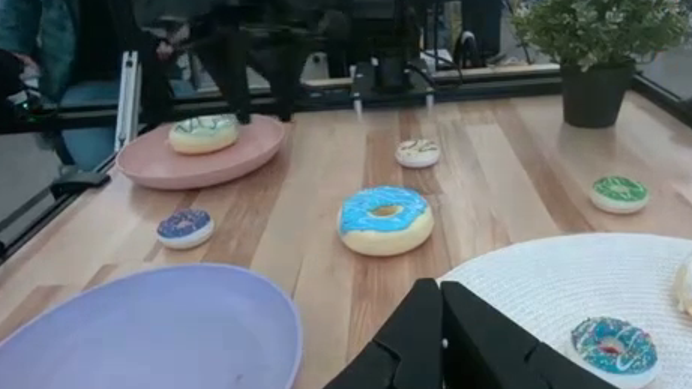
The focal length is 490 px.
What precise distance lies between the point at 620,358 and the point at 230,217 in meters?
0.364

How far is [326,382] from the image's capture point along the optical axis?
29.5cm

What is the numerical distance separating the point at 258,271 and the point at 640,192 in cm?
34.0

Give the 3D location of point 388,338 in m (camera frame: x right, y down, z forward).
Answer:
(0.007, 0.023, 0.076)

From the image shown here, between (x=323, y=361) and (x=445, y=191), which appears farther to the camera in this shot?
(x=445, y=191)

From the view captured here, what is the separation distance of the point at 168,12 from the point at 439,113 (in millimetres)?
428

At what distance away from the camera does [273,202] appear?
515 millimetres

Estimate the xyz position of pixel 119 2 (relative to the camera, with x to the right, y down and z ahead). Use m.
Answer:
(-0.303, -0.258, 0.703)

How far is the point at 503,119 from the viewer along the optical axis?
2.131 ft

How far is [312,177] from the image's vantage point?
0.556 meters

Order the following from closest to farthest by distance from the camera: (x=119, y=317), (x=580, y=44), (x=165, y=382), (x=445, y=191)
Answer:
(x=165, y=382) → (x=119, y=317) → (x=445, y=191) → (x=580, y=44)

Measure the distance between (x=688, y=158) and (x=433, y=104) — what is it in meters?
0.349

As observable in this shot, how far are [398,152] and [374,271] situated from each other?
200 millimetres

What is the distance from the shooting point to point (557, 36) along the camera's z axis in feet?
1.783

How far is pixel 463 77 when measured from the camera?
2.553 feet

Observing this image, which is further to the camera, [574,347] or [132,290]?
[132,290]

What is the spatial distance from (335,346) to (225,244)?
0.571ft

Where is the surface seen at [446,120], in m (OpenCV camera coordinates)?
(0.138, -0.100, 0.666)

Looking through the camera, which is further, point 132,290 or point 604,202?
point 604,202

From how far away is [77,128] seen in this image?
0.794 meters

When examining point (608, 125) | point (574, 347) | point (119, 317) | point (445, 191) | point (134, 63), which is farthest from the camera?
point (134, 63)

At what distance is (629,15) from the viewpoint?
1.645 feet

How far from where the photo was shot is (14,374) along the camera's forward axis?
314 mm
